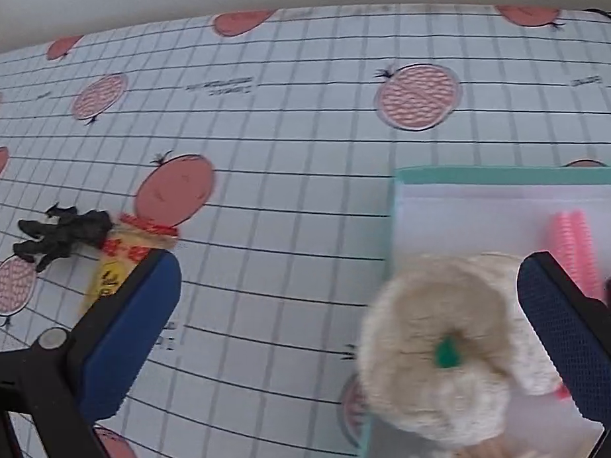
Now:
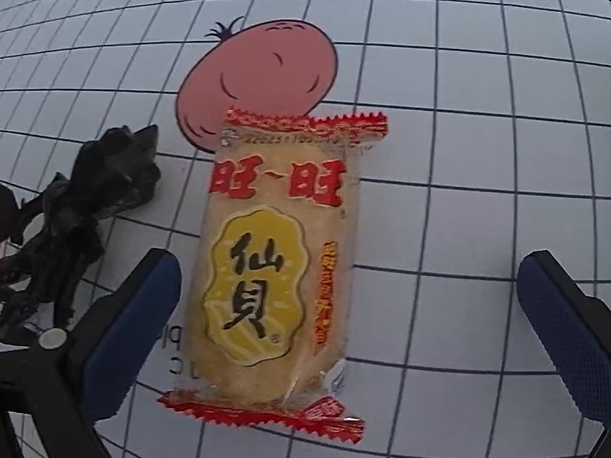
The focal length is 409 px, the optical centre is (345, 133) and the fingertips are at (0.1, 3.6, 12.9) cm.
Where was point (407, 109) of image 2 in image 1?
[243, 209]
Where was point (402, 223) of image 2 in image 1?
[230, 268]
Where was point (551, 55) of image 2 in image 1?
[333, 172]
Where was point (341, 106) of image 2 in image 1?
[212, 208]
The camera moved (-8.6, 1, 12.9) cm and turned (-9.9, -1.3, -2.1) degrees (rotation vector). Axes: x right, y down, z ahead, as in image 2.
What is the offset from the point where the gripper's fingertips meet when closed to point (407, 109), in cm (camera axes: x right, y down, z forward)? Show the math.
Same point in image 1: (243, 209)
Lens distortion: small
Without the rotation = (243, 209) rotated by (9.9, 1.3, 2.1) degrees = (253, 134)
Parallax in x = 253 − 407 = -154 px
Pixels from centre = 253 − 345 = -92 px
Depth = (focal length × move right − pixels from centre × move ahead) ÷ parallax = (409 × (-8.6) − (-92) × 12.9) ÷ (-154) = (-3517.4 − (-1186.8)) ÷ (-154) = -2330.6 ÷ (-154) = 15.1 cm
Right of the camera = (x − centre x) × depth ÷ focal length = (407 − 345) × 15.1 ÷ 409 = 2.3 cm
Down from the camera = (y − centre y) × depth ÷ focal length = (109 − 133) × 15.1 ÷ 409 = -0.9 cm
From the fingertips = (right, down, depth) − fingertips = (2.3, -0.9, 15.1) − (0.1, 3.6, 12.9) = (2.2, -4.5, 2.2) cm
Between the fingers? no
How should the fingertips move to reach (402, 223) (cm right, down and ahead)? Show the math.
Same point in image 1: (230, 268)
Lens distortion: too large to triangulate
Depth by eye ≈ 12.7 cm
Right of the camera = (x − centre x) × depth ÷ focal length = (402 − 345) × 12.7 ÷ 409 = 1.8 cm
Down from the camera = (y − centre y) × depth ÷ focal length = (223 − 133) × 12.7 ÷ 409 = 2.8 cm
From the fingertips = (right, down, depth) − fingertips = (1.8, 2.8, 12.7) − (0.1, 3.6, 12.9) = (1.7, -0.8, -0.2) cm
Between the fingers? yes
